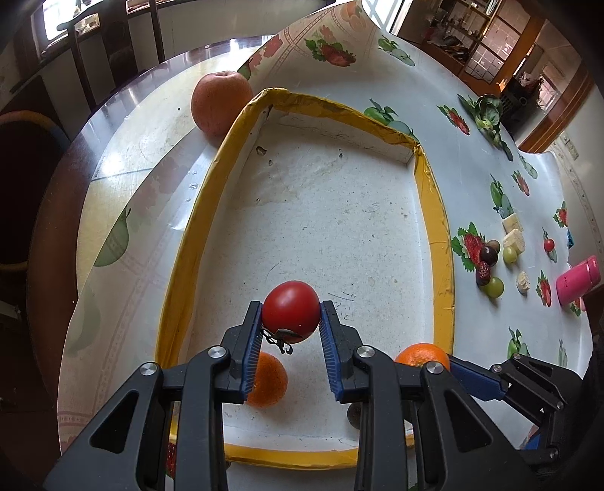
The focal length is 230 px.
Question: How wide is the tomato at column 291, row 311, so I know how far to open the claw? A rough figure will do.
Answer: Roughly 3 centimeters.

Question: Find the distance between the tomato at column 291, row 311 and the tray at column 438, row 226. A rough figure will do.
Answer: Roughly 16 centimeters.

Question: How far back from the lens is the tomato at column 291, row 311? A rough figure will do.
Answer: Roughly 11 centimeters.

